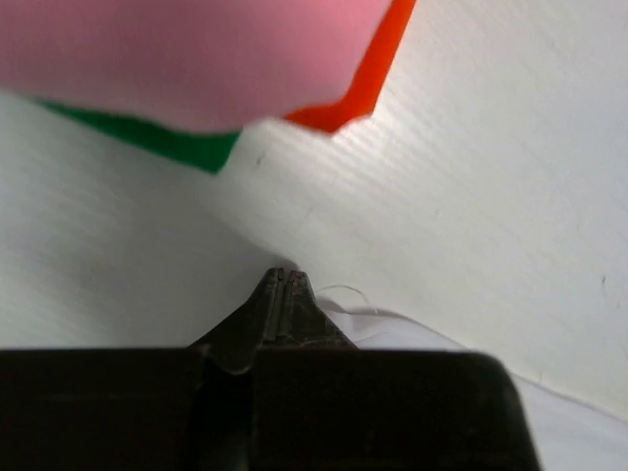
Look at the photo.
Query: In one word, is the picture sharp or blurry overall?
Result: Blurry
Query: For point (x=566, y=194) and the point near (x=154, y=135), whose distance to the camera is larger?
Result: point (x=566, y=194)
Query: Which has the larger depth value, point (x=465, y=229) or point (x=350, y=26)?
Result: point (x=465, y=229)
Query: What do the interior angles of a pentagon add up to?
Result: 540 degrees
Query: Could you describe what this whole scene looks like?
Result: A dark gripper reaches in from the bottom of the view over a pale, whitish surface. At the upper left are overlapping pink, green and orange-red pieces that look like fabric, and a white cloth-like piece lies at the lower right.
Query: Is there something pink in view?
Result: Yes, there is a pink piece at the upper left.
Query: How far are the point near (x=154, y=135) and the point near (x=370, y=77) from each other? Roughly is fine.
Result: 6 centimetres
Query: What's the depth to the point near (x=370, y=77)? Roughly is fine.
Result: 12 centimetres
